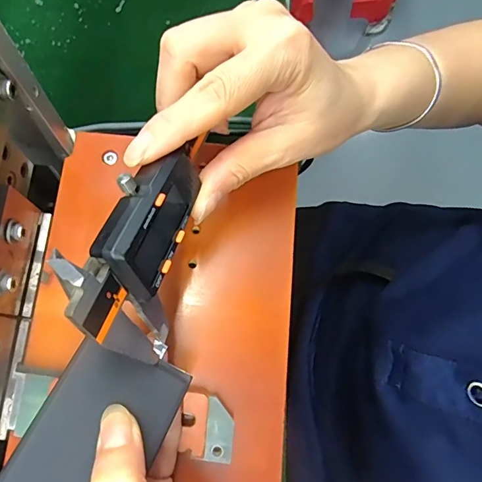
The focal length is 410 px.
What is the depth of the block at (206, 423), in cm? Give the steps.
Edges: (206, 394), (207, 462)
Physical size ≈ 3.3 cm
Size in pixels = √((207 - 206)² + (462 - 394)²) = 68 px
Depth = focal length × physical size / size in pixels = 410 × 3.3 / 68 = 19.9 cm
